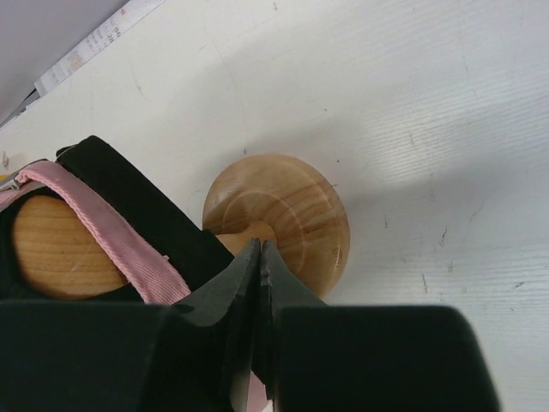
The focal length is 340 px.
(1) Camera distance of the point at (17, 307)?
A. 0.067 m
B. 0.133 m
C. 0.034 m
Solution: C
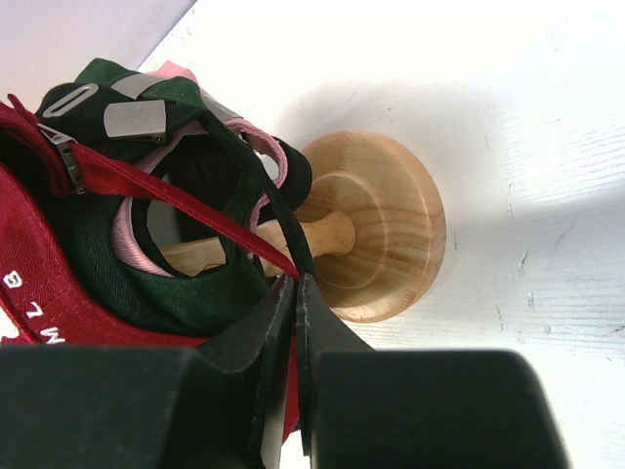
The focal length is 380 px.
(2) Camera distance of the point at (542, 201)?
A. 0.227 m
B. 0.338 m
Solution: A
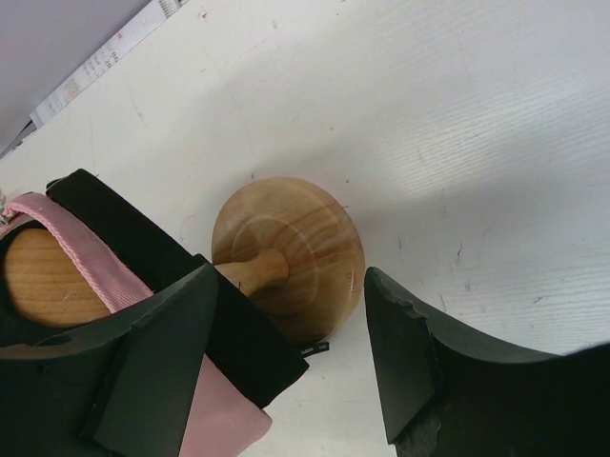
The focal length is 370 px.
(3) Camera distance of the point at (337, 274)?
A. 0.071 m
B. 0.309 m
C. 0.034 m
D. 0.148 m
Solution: B
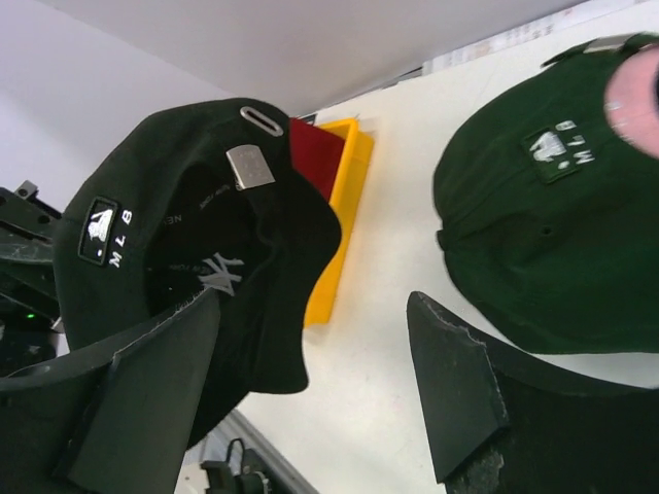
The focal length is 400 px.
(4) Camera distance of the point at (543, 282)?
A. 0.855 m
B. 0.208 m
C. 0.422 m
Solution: B
